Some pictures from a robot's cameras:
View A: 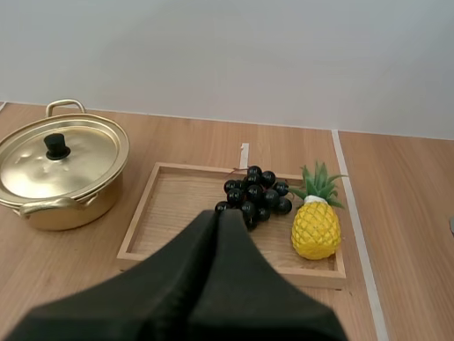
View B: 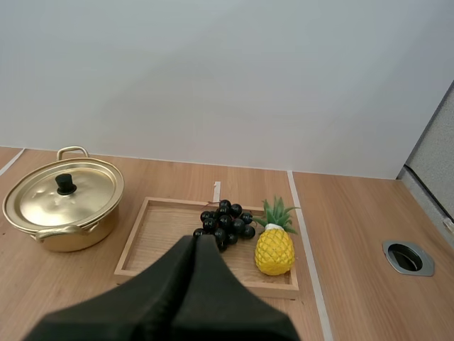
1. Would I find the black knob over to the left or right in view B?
left
